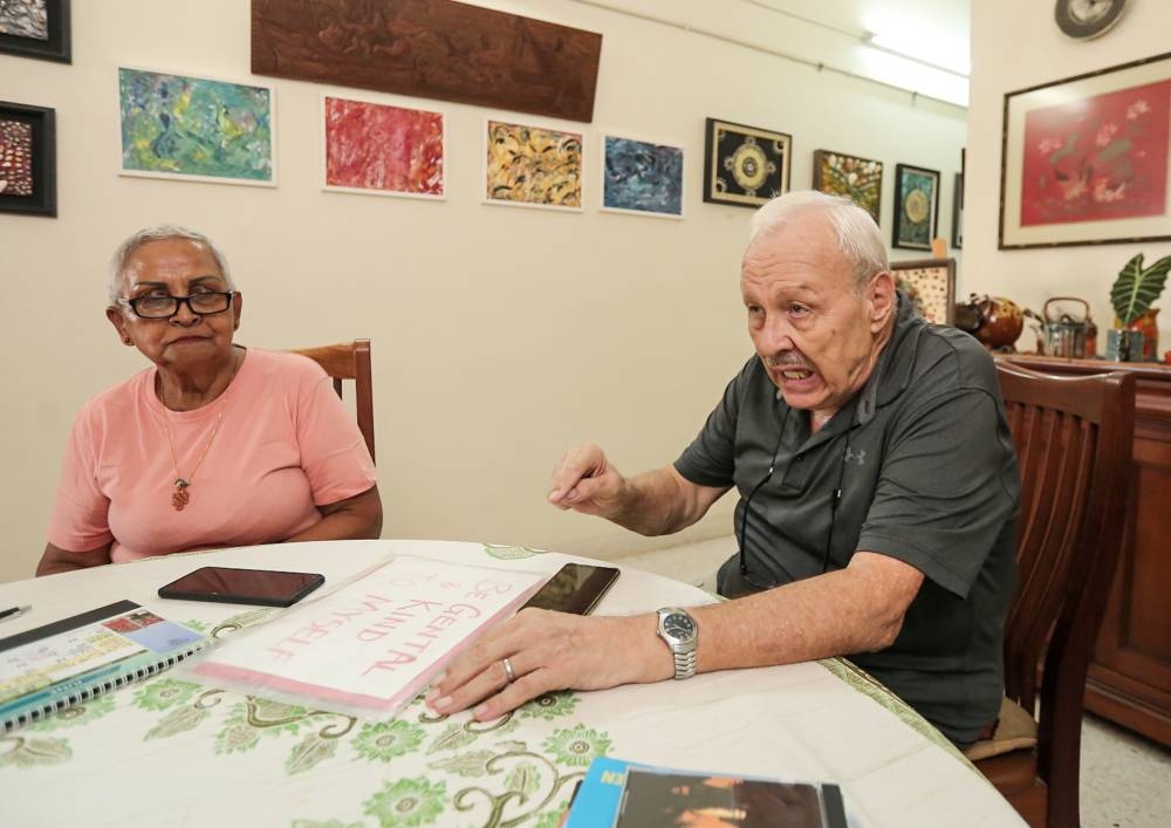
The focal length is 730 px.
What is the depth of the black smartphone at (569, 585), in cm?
99.5
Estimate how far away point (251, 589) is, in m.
0.996
